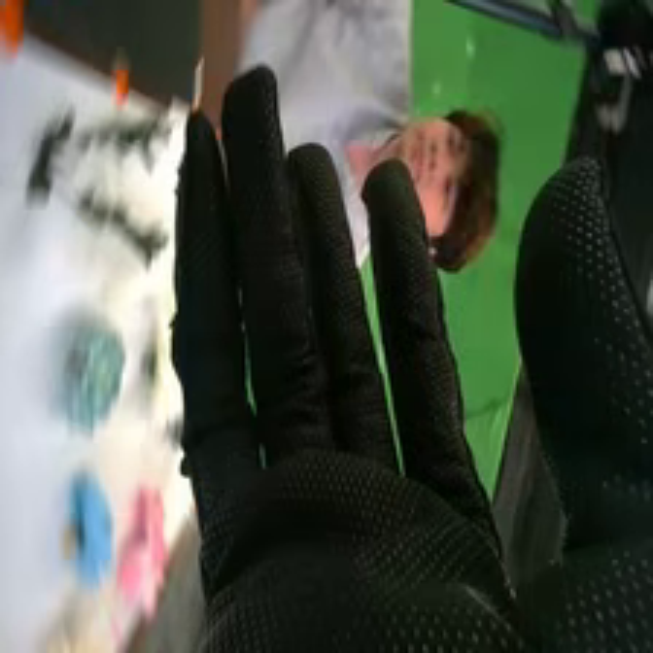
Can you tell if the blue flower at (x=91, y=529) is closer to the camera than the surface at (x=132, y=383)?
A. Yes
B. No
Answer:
A. Yes
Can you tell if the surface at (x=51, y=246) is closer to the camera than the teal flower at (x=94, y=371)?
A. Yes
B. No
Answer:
A. Yes
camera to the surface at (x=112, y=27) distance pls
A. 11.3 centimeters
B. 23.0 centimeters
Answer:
B. 23.0 centimeters
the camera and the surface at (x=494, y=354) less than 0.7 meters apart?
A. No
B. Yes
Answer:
A. No
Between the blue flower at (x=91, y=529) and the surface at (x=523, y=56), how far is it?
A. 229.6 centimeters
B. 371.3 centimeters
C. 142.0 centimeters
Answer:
C. 142.0 centimeters
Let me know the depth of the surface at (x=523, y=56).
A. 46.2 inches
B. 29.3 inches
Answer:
A. 46.2 inches
